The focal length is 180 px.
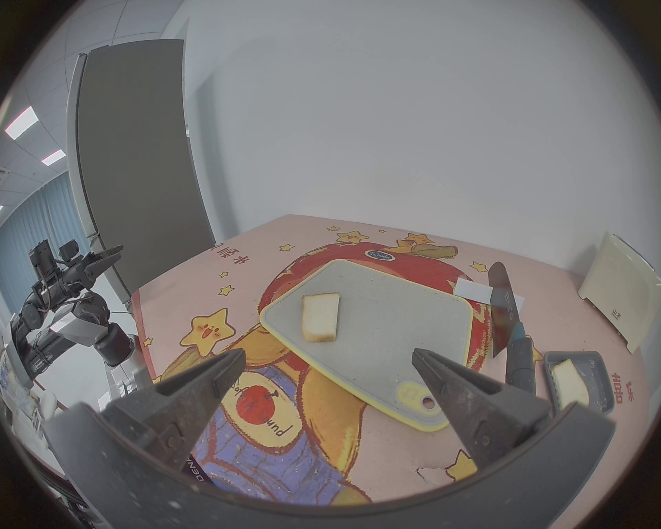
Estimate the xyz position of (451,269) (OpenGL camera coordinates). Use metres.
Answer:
(0.238, -0.009, -0.309)

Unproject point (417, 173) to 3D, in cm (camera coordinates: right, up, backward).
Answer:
(22.6, 23.4, -39.9)

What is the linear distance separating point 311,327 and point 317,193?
0.497 meters

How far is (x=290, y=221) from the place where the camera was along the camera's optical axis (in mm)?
614

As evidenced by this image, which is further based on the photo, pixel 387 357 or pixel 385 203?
pixel 385 203

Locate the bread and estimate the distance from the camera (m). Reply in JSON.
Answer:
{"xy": [321, 316], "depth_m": 0.222}

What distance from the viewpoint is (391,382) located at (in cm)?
15.2

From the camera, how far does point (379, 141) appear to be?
408 millimetres

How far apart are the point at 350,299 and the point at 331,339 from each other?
0.077m

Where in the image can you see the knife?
[503, 306]

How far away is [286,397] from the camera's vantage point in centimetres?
14.7

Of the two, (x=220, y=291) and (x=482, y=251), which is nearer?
(x=220, y=291)

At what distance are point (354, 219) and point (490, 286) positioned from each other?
422 mm

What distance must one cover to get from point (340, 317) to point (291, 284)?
11.6 centimetres

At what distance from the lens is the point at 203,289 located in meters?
0.307

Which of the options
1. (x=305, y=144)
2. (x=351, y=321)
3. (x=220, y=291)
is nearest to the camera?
(x=351, y=321)

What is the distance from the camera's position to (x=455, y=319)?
20.5 cm

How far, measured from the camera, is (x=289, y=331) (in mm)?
217

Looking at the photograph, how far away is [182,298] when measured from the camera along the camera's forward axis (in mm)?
284
